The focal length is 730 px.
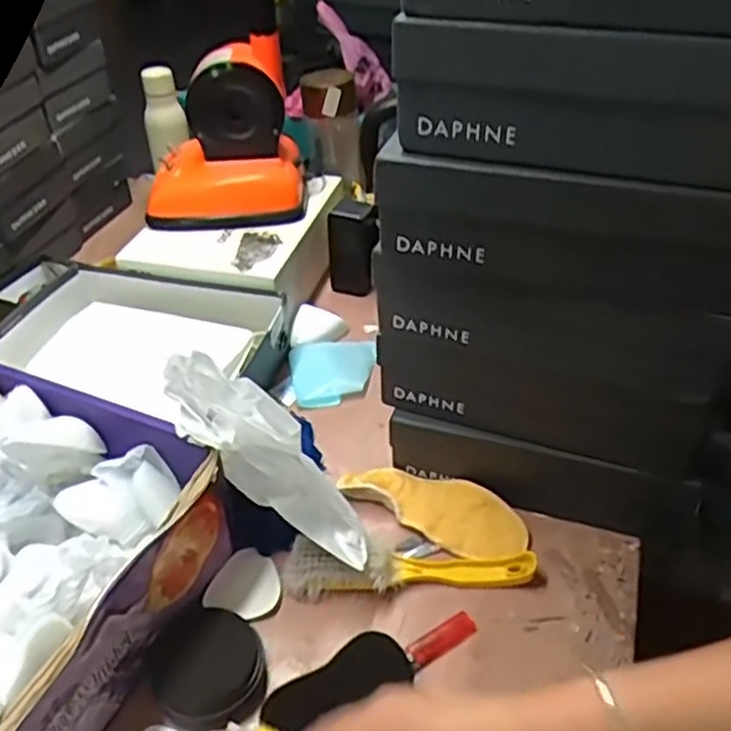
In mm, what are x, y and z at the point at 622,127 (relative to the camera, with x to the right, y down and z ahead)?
(184, -169, 524)

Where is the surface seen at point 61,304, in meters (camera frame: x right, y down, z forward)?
(-0.398, -0.080, 0.962)

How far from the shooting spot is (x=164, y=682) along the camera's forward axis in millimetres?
609

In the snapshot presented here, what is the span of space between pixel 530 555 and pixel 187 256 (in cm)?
55.8

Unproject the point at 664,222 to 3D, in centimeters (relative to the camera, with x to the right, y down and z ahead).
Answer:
(21.2, -10.1, 52.0)

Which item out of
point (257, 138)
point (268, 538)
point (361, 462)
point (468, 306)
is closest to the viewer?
point (468, 306)

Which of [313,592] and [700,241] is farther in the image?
[313,592]

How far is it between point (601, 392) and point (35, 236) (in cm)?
81.6

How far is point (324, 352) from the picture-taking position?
3.027ft

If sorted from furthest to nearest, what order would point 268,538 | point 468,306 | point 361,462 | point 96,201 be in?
point 96,201 → point 361,462 → point 268,538 → point 468,306

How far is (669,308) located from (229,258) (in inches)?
21.85

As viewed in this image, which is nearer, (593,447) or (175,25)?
(593,447)

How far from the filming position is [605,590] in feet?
2.227

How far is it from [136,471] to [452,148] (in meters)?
0.395

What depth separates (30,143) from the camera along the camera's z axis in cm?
100.9

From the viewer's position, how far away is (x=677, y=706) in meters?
0.333

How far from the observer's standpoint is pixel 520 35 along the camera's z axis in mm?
454

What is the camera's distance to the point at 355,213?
963 millimetres

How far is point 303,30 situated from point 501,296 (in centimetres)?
86.0

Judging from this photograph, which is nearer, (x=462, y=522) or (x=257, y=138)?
(x=462, y=522)

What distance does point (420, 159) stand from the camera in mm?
543

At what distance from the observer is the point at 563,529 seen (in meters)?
0.731

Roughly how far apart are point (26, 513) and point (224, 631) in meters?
0.202
